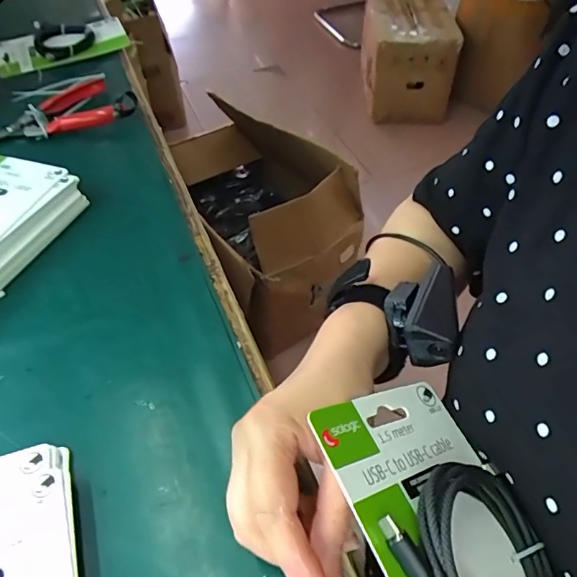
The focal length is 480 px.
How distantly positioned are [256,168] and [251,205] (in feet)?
0.387

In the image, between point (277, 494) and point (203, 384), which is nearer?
point (277, 494)

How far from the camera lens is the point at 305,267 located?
41.99 inches

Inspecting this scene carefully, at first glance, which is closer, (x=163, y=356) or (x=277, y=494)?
(x=277, y=494)

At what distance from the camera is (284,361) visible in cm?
126.7

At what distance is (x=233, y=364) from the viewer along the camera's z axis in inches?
13.62

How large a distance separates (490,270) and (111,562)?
266 millimetres

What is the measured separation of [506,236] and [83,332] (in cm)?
29.9

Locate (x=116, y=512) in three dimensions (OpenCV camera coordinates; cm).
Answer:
(-10.1, 13.1, 28.1)

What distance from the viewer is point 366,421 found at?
9.49 inches

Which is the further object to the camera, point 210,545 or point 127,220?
point 127,220

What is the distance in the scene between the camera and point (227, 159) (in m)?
1.469

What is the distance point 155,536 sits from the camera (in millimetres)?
273

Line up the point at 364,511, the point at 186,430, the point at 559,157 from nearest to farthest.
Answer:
1. the point at 364,511
2. the point at 559,157
3. the point at 186,430

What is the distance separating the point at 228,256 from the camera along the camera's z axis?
105.4cm

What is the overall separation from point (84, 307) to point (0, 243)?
0.089 meters

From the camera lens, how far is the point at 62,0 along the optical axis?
725mm

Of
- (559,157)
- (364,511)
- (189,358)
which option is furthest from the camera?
(189,358)

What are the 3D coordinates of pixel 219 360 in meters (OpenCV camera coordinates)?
(-0.050, 0.052, 0.349)

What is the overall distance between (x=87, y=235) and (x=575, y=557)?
0.412m

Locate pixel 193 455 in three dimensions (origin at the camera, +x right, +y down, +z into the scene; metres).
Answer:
(-0.060, 0.105, 0.301)

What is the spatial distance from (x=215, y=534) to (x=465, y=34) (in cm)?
214.2

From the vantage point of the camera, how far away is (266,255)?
3.262ft
